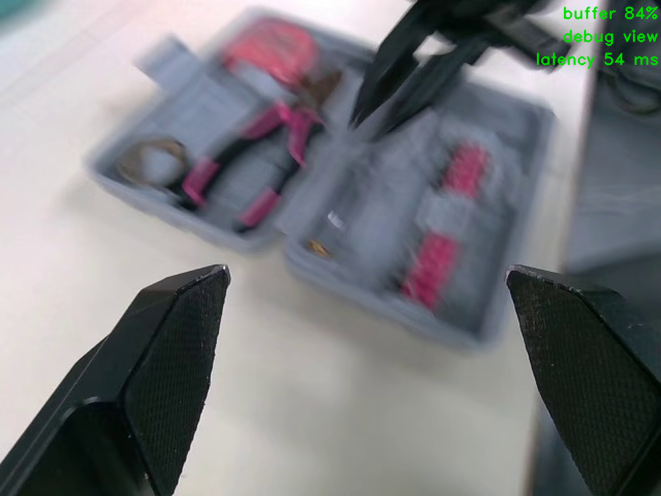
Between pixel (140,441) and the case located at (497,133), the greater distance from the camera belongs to the case located at (497,133).
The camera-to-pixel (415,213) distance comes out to 24.5 cm.
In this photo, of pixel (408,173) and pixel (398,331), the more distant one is pixel (408,173).
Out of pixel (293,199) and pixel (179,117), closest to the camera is pixel (293,199).
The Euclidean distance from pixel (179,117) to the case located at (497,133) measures 21.8 cm.
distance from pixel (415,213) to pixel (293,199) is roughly 7.3 cm
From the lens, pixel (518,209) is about 24.1 cm away.
